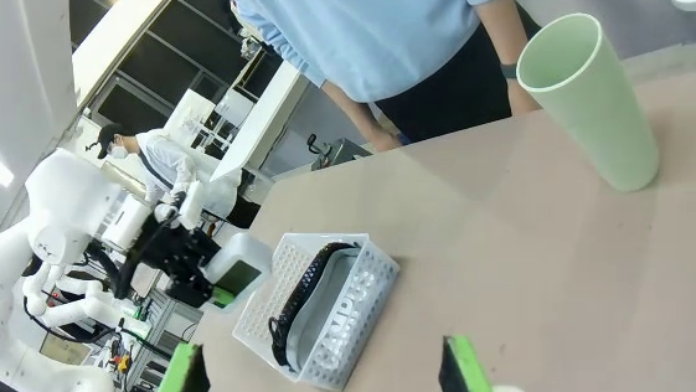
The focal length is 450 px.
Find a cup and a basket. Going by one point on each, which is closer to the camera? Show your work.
Cup: at (589, 101), depth ≈ 28.0 cm
Basket: at (329, 314), depth ≈ 59.0 cm
Comparison: 28.0 < 59.0
Closer: cup
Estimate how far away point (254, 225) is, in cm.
127.8
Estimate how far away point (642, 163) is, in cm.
31.3
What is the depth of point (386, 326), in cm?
56.2
